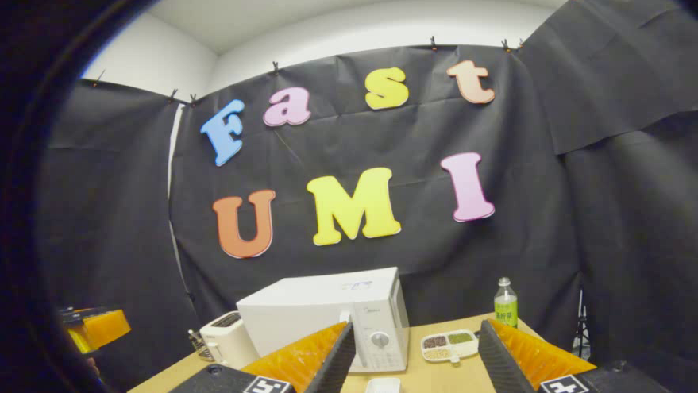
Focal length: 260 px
How much farther than the green bottle located at (506, 306) is the spot at (586, 302) from the camera?
A. 43 mm
B. 114 mm
C. 70 mm
D. 185 mm
B.
How much farther than the spot at (503, 180) is the spot at (444, 41) from the camera?
A. 211 mm
B. 320 mm
A.
How much farther than the microwave located at (326, 315) is the spot at (434, 205) from the camera?
A. 681 mm
B. 413 mm
C. 1122 mm
D. 1849 mm
B.
How far away from the viewer does the spot at (573, 90) sit?
A. 2944 mm
B. 624 mm
C. 1355 mm
B.
Straight-line distance, the microwave located at (326, 315) to the green bottle located at (506, 306)?
A. 445 mm
B. 226 mm
A.
The spot at (302, 248) is how far from the camera?
A. 2891 mm
B. 1037 mm
C. 1732 mm
B.
how far away is the spot at (530, 175) from the camera in this shot
A. 846 mm
B. 1737 mm
A.
